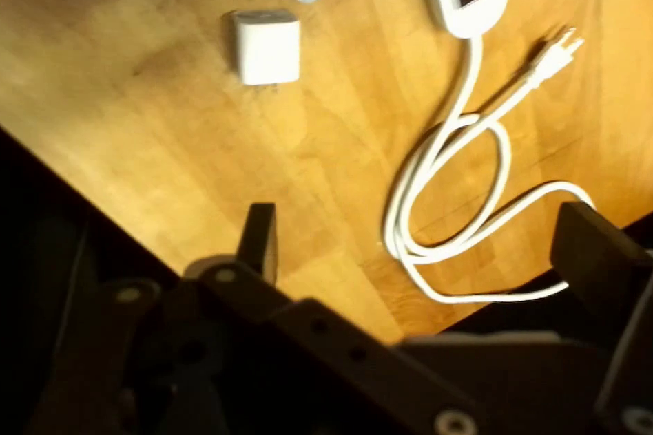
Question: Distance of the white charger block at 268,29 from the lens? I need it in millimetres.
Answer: 324mm

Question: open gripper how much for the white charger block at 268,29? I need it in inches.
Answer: 1.6in

